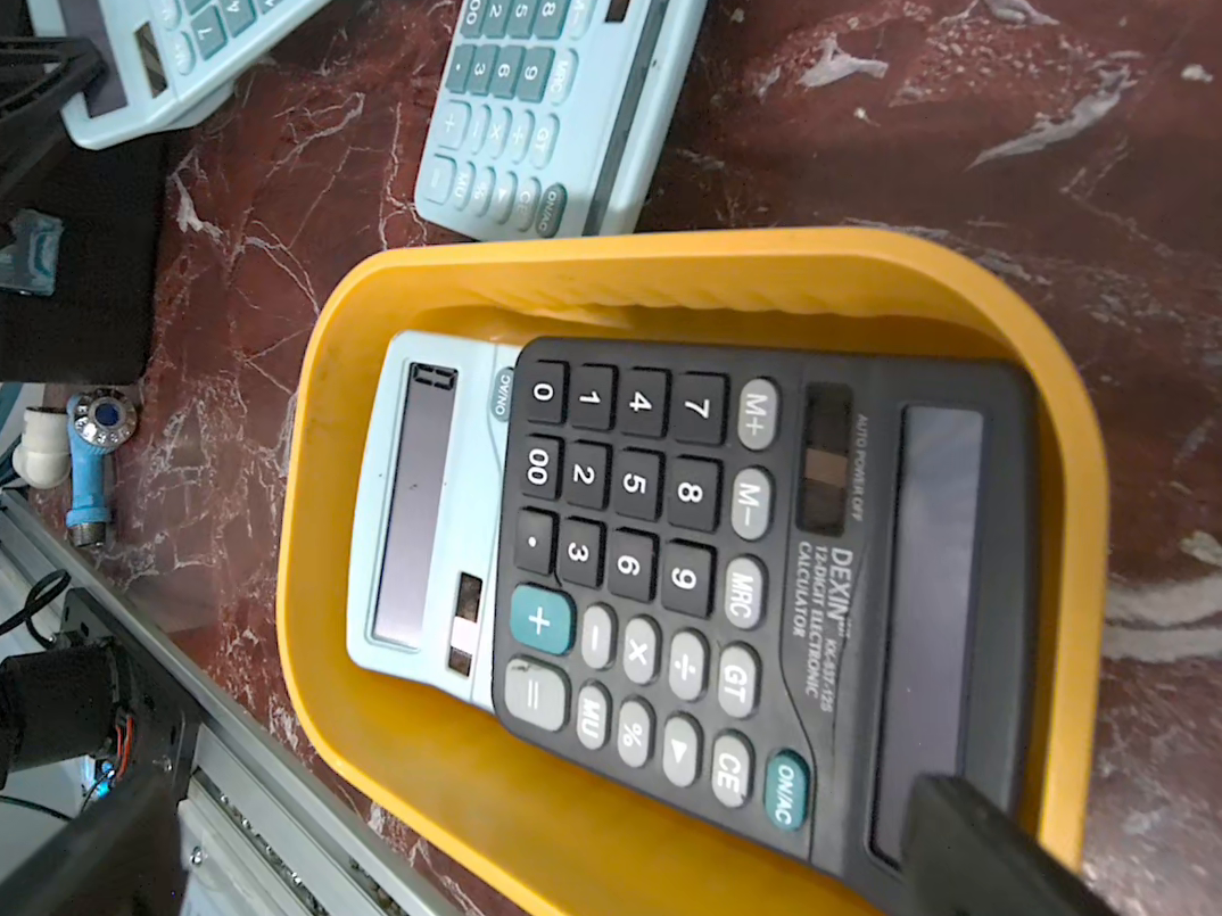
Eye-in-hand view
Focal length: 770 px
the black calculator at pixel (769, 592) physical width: 147mm
